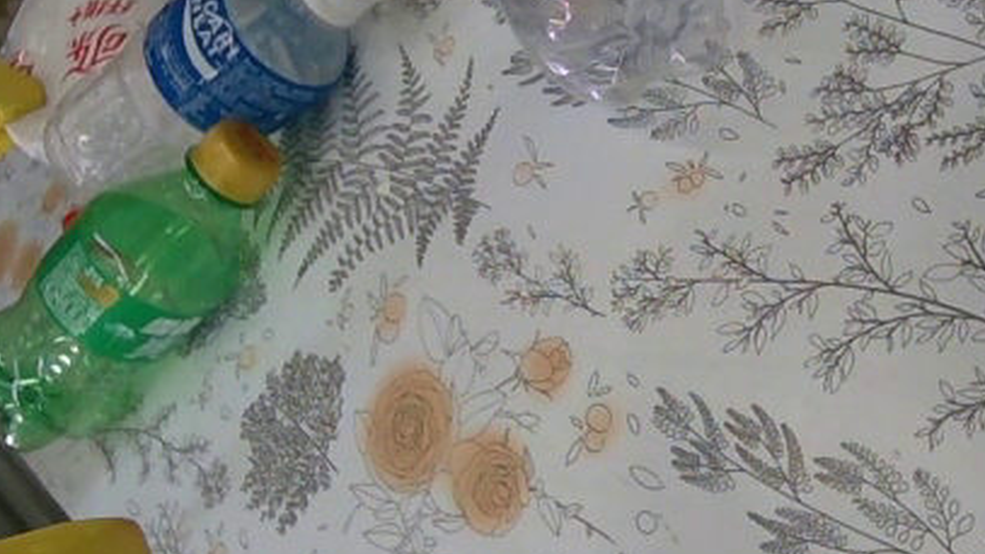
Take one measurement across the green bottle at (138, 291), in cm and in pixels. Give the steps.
True size ≈ 5.8 cm
Opposite edges: (67, 232), (190, 334)
Size in the image = √((190 - 67)² + (334 - 232)²) = 160 px
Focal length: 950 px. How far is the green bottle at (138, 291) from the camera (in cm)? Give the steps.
Distance from the camera = focal length · true size / size in the image = 950 · 5.8 / 160 = 34.4 cm
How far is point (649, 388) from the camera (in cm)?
25.9
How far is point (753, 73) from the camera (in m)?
0.271
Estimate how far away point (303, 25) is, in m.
0.355
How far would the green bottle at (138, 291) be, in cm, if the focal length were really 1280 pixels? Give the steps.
Distance from the camera = focal length · true size / size in the image = 1280 · 5.8 / 160 = 46.4 cm
